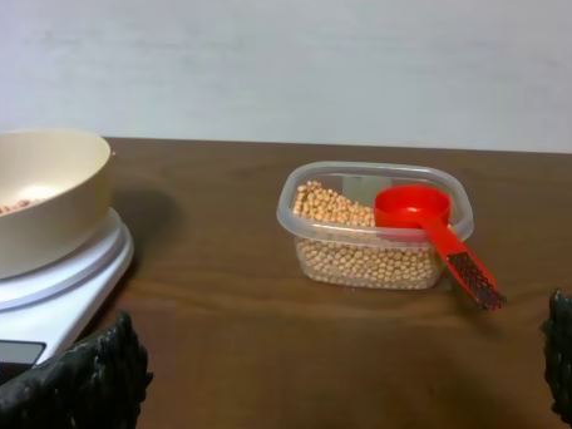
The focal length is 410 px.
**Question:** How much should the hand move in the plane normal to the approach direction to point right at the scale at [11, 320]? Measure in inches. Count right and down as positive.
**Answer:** -9.0, 4.9

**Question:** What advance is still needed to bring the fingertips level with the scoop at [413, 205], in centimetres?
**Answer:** 25.9

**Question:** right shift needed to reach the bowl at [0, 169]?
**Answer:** no

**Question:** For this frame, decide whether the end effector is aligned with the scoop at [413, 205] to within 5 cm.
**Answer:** no

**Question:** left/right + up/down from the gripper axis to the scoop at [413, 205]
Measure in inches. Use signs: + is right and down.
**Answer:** 2.8, 3.3

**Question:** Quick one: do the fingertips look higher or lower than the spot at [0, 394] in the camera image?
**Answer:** higher

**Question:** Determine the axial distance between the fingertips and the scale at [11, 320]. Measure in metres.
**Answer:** 0.152

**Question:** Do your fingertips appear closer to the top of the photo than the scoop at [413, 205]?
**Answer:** no

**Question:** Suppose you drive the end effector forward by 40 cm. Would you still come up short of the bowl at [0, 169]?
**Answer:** no

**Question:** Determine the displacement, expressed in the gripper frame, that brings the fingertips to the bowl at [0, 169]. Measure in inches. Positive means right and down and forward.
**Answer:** -12.1, 2.3, 10.9

